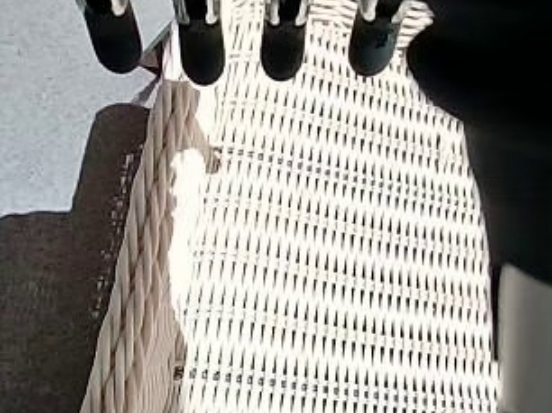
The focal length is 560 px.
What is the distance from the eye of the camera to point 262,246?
284 millimetres

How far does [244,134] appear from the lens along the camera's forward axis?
0.302m

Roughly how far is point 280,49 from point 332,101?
14.0cm

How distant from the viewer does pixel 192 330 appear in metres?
0.265

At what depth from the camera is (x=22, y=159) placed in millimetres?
423

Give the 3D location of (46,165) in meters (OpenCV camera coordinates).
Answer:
(-0.170, -0.031, 0.404)

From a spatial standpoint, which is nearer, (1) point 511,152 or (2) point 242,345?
(1) point 511,152

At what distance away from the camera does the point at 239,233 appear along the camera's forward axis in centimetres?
28.4

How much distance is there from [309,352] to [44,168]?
0.816 ft

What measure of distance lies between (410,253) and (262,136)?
101mm

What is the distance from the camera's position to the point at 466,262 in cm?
32.3

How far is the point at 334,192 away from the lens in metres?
0.304

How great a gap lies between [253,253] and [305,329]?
4.5 centimetres

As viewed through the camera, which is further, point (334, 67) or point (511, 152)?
point (334, 67)

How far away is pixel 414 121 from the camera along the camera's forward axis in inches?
13.17

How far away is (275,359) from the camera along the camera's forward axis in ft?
0.877

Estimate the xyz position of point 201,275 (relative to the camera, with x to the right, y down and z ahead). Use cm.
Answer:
(-3.7, 3.4, 27.6)

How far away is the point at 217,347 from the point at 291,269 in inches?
2.11

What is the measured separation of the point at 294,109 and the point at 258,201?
0.188 feet

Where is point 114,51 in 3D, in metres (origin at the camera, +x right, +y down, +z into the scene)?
(-0.049, -0.047, 0.167)

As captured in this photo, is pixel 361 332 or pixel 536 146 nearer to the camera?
pixel 536 146
